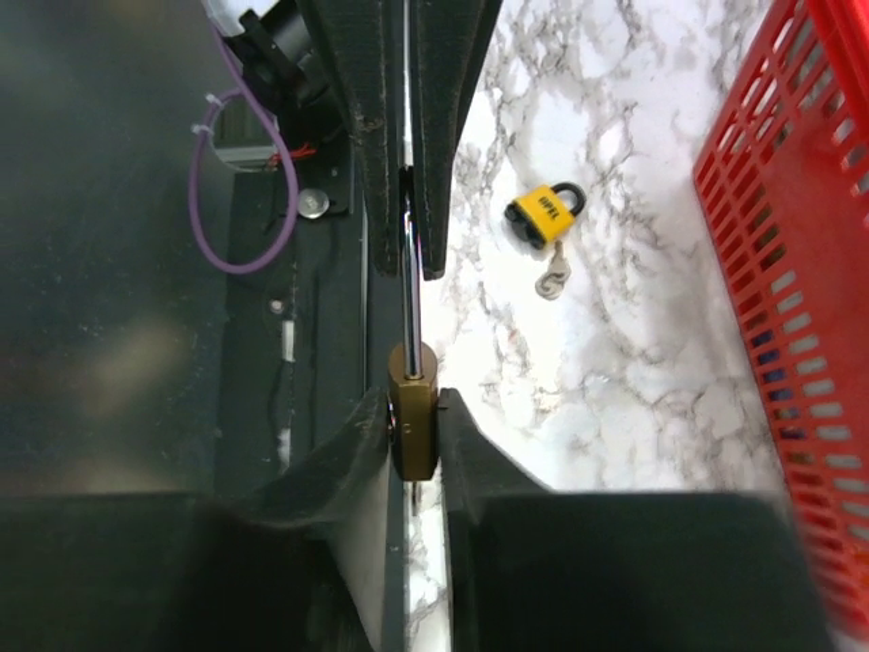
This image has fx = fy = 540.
The longest visible dimension of the yellow padlock at 545,212 is 7.1 cm.
Comparing the little key and the small brass padlock at 412,432, the more distant object is the little key.
The yellow padlock at 545,212 measures 4.6 cm across.
The range from the camera to the yellow padlock at 545,212 is 45.2 cm.
